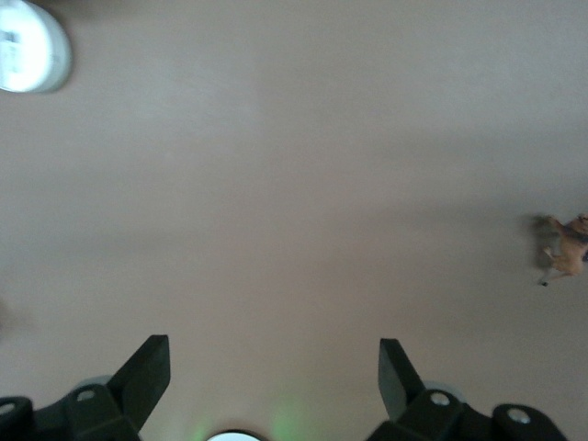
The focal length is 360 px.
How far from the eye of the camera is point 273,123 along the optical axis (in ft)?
1.652

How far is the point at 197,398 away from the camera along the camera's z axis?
0.652m

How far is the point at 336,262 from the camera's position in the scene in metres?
0.560

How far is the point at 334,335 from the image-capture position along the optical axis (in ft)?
1.962

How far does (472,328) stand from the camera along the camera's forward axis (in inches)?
22.88

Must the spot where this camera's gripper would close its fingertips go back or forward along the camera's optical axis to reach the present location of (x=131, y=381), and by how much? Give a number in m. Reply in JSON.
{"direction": "back", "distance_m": 0.047}

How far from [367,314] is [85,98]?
21.21 inches

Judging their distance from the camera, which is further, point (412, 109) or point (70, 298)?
point (70, 298)

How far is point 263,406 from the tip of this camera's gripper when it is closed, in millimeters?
558

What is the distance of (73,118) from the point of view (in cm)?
51.7

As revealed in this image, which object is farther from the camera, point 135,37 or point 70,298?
point 70,298

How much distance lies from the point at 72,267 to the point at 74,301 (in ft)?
0.211

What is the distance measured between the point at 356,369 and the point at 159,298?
1.173 ft

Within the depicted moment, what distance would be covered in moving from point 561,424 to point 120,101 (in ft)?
2.951

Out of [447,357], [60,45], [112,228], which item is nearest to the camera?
[60,45]

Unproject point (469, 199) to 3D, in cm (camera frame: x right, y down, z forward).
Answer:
(25.3, -3.6, 52.1)

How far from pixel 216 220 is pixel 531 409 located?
493 mm

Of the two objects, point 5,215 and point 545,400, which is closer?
point 5,215

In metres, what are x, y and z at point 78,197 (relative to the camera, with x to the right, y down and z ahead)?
(-0.340, -0.043, 0.550)

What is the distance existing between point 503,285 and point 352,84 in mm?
387

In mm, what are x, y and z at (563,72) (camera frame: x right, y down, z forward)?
(352, -201, 467)

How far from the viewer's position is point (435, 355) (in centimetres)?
59.9

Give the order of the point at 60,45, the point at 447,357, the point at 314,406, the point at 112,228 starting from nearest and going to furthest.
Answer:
the point at 60,45, the point at 112,228, the point at 447,357, the point at 314,406

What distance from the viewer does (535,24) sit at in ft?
1.484

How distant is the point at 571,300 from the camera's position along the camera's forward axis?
0.558 metres

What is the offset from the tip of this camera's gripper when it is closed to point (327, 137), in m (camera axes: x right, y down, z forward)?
(0.054, -0.186, 0.341)

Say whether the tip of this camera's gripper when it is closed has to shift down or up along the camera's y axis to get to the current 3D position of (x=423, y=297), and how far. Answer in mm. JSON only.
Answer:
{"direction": "down", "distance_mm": 54}
